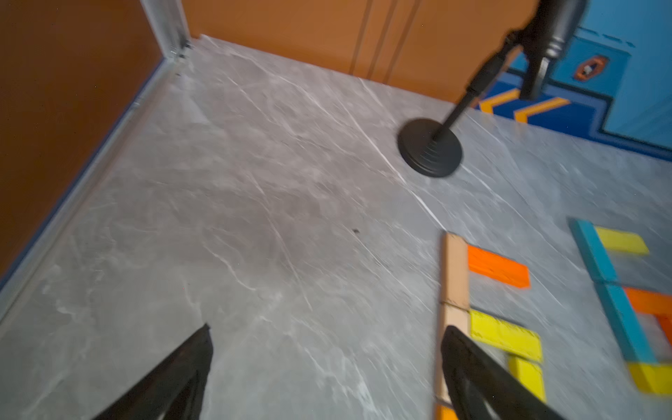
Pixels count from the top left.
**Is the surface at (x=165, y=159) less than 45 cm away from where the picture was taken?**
Yes.

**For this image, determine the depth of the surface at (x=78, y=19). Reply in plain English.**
Around 27.9 cm.

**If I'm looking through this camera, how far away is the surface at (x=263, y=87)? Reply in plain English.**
40.8 cm from the camera.

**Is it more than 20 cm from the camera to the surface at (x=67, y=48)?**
Yes.

